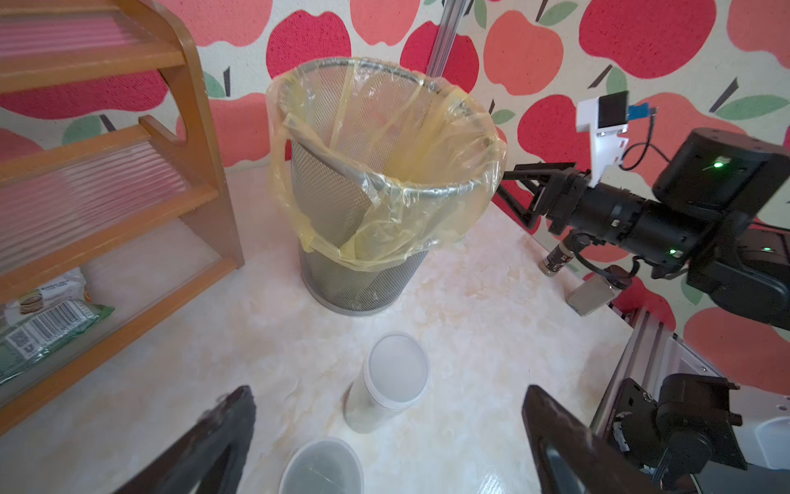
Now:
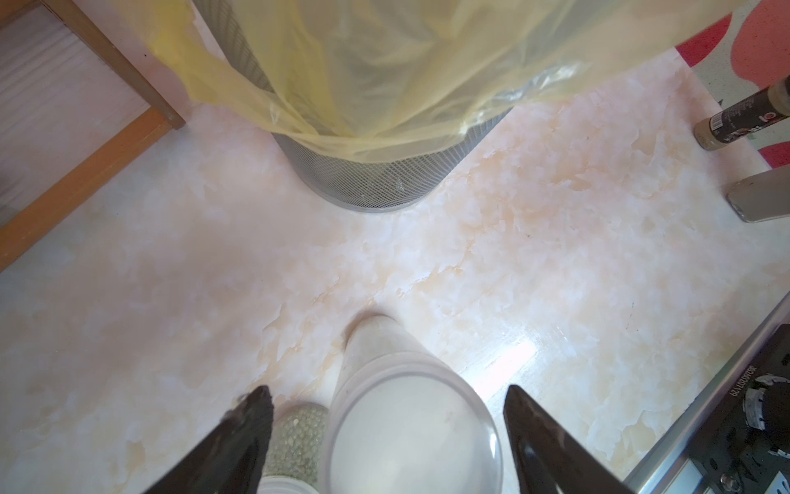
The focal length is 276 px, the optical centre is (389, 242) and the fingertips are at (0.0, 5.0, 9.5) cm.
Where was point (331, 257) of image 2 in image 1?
[332, 345]
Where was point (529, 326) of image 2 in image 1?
[466, 388]
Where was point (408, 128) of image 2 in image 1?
[388, 256]
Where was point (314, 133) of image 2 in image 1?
[355, 260]
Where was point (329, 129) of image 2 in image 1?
[361, 257]
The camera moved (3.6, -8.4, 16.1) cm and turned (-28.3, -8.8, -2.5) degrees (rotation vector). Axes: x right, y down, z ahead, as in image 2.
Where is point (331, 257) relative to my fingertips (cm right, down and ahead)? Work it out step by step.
In image 1: (332, 345)
Lens distortion: small, but non-square pixels can throw off triangulation
Depth ≈ 26.4 cm
Right of the camera = (x − centre x) × depth / focal length = (331 − 389) × 26.4 / 276 = -5.5 cm
Down from the camera = (y − centre y) × depth / focal length = (257 − 242) × 26.4 / 276 = 1.4 cm
Offset = (right, down, depth) − fingertips = (-5.5, 1.4, 26.4) − (0.0, 5.0, 9.5) = (-5.5, -3.6, 16.9) cm
Between the fingers? no
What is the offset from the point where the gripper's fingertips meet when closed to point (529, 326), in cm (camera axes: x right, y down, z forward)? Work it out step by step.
In image 1: (466, 388)
Lens distortion: small, but non-square pixels can throw off triangulation
Depth ≈ 27.7 cm
Right of the camera ≈ 14.0 cm
Down from the camera ≈ 7.9 cm
Offset = (right, down, depth) − fingertips = (14.0, 7.9, 27.7) − (0.0, 5.0, 9.5) = (14.0, 2.9, 18.2) cm
Between the fingers? no
